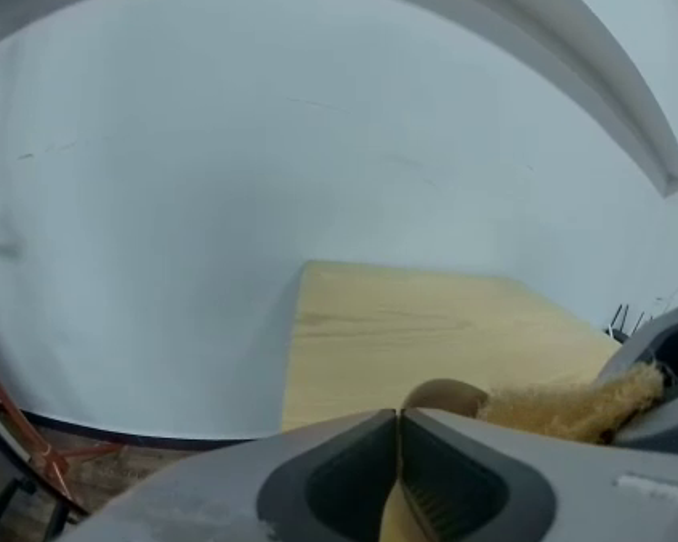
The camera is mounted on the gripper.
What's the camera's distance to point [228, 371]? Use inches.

approx. 23.7 inches

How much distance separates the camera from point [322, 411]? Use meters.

approx. 0.186 meters

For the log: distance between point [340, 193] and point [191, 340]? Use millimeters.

approx. 497 millimeters

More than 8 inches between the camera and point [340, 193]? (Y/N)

Y

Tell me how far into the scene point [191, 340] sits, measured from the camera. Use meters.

approx. 0.559 meters

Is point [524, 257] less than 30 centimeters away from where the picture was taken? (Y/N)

N

